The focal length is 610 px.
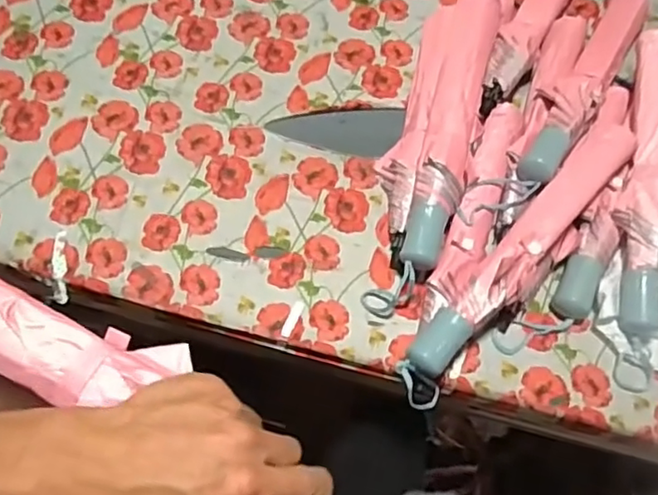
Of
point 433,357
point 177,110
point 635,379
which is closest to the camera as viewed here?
point 433,357

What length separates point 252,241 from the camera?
2.099 ft

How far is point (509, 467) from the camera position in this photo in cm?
128.1

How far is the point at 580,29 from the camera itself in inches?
29.93

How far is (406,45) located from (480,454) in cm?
85.2

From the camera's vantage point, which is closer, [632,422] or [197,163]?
[632,422]

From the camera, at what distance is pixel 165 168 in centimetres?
66.6

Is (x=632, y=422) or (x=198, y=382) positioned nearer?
(x=198, y=382)

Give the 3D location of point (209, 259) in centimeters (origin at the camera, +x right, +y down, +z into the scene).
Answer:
(-12.3, 1.2, 62.8)

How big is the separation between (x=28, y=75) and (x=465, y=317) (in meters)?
0.56

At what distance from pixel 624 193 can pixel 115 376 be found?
535 mm

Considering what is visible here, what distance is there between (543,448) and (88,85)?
1.09 metres

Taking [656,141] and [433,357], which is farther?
[656,141]

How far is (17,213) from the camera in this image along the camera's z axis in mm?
628

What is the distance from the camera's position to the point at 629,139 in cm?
65.4

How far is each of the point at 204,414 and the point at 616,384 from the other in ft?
1.48

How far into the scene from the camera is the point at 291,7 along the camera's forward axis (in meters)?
0.78

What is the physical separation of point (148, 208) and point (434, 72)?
355mm

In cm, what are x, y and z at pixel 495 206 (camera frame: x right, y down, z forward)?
(17.5, -4.3, 63.9)

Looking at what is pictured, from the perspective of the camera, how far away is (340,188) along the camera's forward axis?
2.217ft

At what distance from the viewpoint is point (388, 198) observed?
667 millimetres

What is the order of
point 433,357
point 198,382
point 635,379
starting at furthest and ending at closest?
1. point 635,379
2. point 433,357
3. point 198,382

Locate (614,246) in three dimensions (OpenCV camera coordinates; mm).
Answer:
(299, -1, 640)
